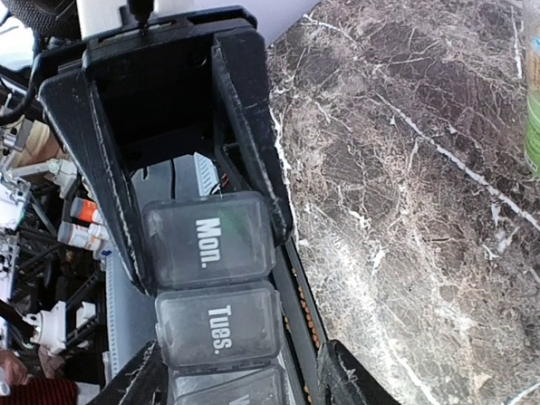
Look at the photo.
How far past the fingertips, in the pointing direction, is the containers at (209, 279)? In cm, please. Answer: 1.1
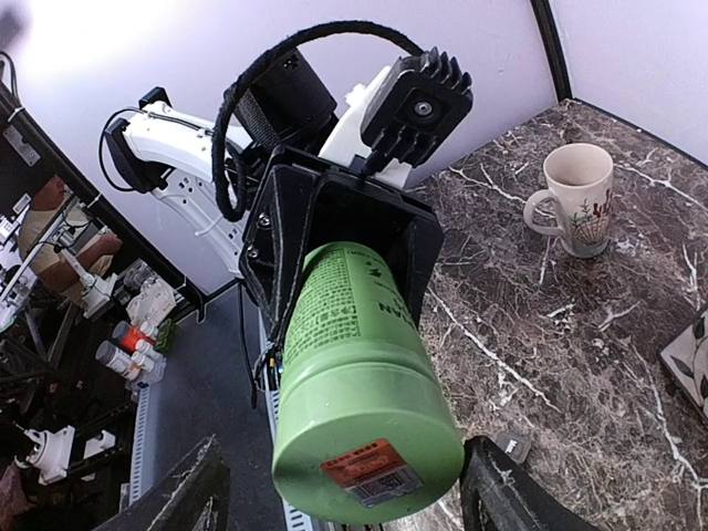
How far past the fingertips, in the pointing direction, is the cream mug at (575, 199)? In cm, please. Answer: 32.6
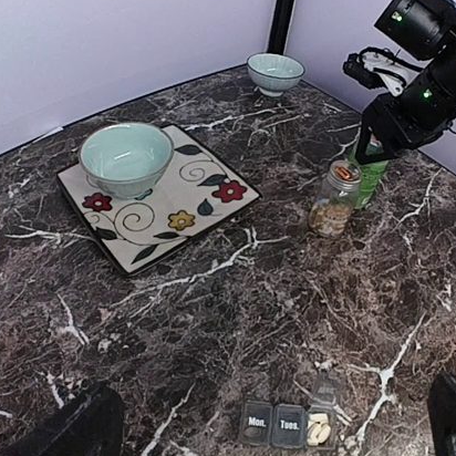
How far past the fingertips, in the pointing direction, is the pills at (319, 431)? In cm, please. Answer: 12.9
